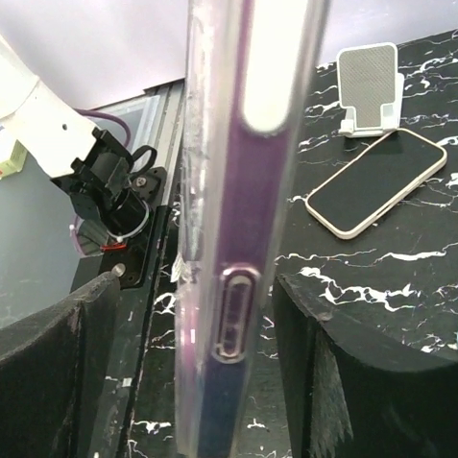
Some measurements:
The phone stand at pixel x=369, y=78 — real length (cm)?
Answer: About 10.2 centimeters
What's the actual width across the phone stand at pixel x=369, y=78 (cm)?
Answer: About 7.1 centimeters
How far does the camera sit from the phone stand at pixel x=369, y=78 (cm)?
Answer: About 47.3 centimeters
